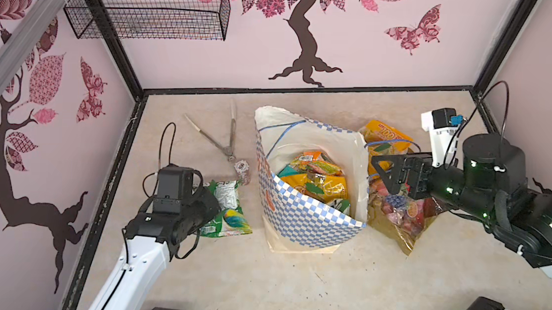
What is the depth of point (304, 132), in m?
0.906
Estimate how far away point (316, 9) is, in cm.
105.4
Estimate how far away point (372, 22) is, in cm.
109.3
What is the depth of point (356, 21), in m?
1.091
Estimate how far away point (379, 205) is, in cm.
90.6
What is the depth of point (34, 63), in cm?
78.6
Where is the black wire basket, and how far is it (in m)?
(139, 10), 1.241 m
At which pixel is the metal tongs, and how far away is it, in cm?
(230, 155), 105.7 cm
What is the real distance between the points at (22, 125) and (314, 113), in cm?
76.5
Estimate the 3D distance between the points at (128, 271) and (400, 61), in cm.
99.6
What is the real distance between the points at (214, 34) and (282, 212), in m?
0.462
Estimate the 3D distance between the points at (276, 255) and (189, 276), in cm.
21.1
